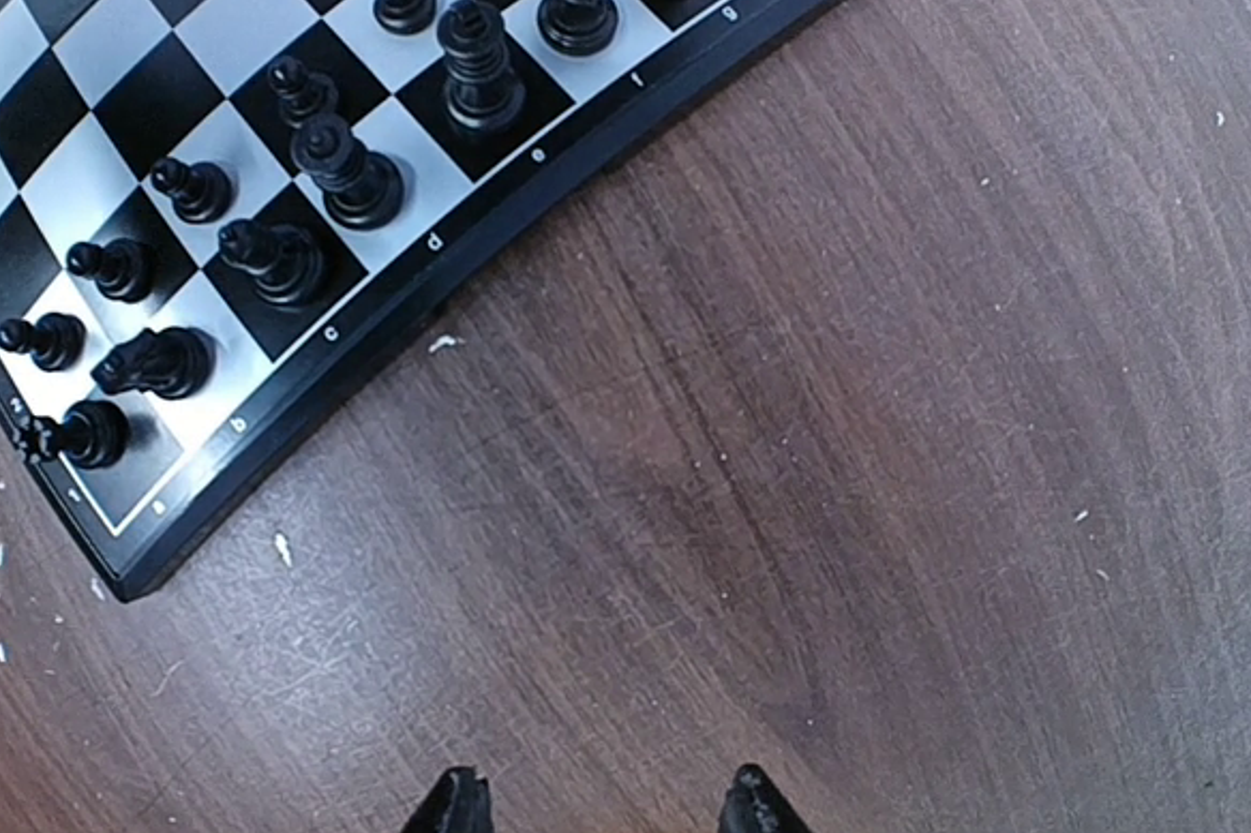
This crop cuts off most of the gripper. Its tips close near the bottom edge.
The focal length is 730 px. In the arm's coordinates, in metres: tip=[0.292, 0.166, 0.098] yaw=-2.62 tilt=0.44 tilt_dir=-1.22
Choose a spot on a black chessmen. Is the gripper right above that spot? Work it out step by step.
Black chessmen: at (52, 339)
Going straight down, the gripper lands at: (576, 631)
Error right in the picture: about -0.131 m
Error up in the picture: about 0.077 m
Picture right, in the arm's axes = (cos(yaw), sin(yaw)) = (cos(-2.62), sin(-2.62)) = (-0.867, -0.498)
Picture up, in the arm's axes = (-sin(yaw), cos(yaw)) = (0.498, -0.867)
Move = error right * picture right + error up * picture up = -0.131 * (-0.867, -0.498) + 0.077 * (0.498, -0.867) = (0.152, -0.002) m
Goal = tip + move = (0.292, 0.166) + (0.152, -0.002) = (0.444, 0.164) m
Length of the move = sqrt(0.152^2 + (-0.002)^2) = 0.152 m
Lined up (within 0.02 m)? 0.152 >= 0.02, so no
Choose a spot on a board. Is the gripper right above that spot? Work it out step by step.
Board: at (99, 41)
Going straight down, the gripper lands at: (576, 631)
Error right in the picture: about -0.133 m
Error up in the picture: about 0.163 m
Picture right, in the arm's axes = (cos(yaw), sin(yaw)) = (cos(-2.62), sin(-2.62)) = (-0.867, -0.498)
Picture up, in the arm's axes = (-sin(yaw), cos(yaw)) = (0.498, -0.867)
Move = error right * picture right + error up * picture up = -0.133 * (-0.867, -0.498) + 0.163 * (0.498, -0.867) = (0.196, -0.075) m
Goal = tip + move = (0.292, 0.166) + (0.196, -0.075) = (0.488, 0.091) m
Length of the move = sqrt(0.196^2 + (-0.075)^2) = 0.210 m
Lined up (within 0.02 m)? 0.210 >= 0.02, so no
